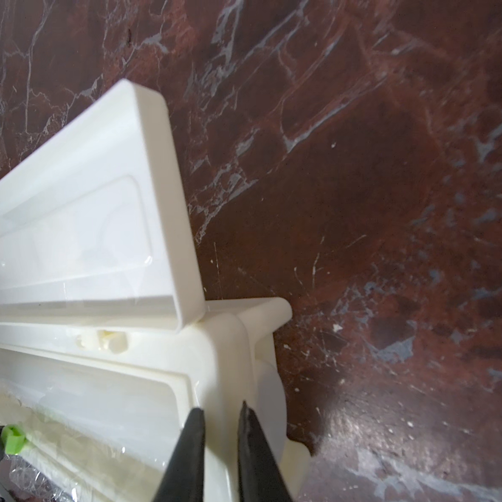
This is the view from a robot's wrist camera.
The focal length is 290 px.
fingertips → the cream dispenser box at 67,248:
10 centimetres
